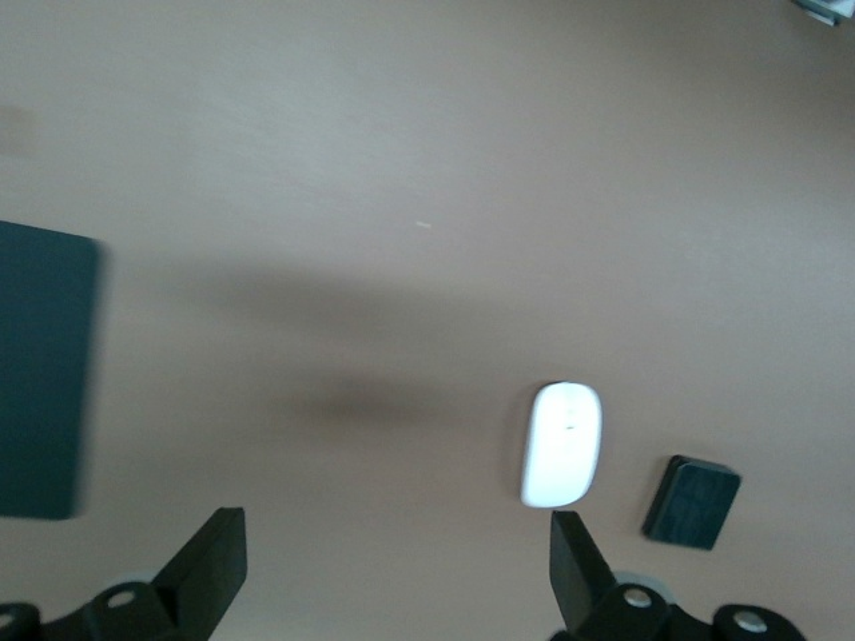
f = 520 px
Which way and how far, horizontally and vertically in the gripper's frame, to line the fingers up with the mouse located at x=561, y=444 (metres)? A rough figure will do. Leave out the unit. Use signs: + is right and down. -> [0.12, 0.06]
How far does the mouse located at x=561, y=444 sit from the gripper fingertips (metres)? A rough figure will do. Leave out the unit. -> 0.29
